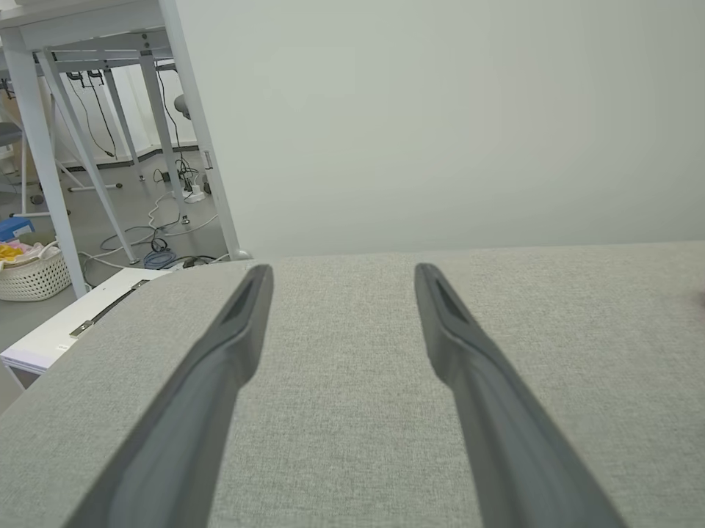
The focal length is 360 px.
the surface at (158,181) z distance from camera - 2.261 m.
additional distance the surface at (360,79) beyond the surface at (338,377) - 0.283 m.
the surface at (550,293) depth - 0.344 m.
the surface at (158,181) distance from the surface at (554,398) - 2.542 m.
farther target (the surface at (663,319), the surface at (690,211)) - The surface at (690,211).
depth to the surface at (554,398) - 0.247 m.
